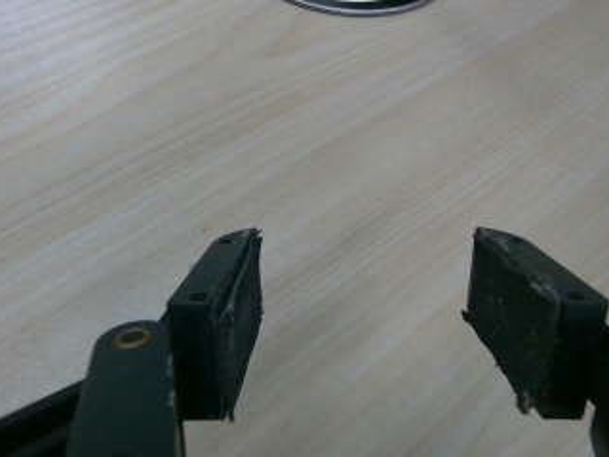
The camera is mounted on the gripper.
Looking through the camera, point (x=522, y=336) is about 0.079 m away.
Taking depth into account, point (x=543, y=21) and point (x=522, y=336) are 0.213 m apart.
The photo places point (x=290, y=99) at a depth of 0.180 m.
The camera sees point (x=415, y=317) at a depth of 0.150 m.
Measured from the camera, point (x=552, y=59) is 0.207 m away.
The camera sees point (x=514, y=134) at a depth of 0.186 m.
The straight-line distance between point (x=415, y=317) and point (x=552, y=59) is 0.161 m.
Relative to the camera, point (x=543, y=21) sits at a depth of 0.217 m.
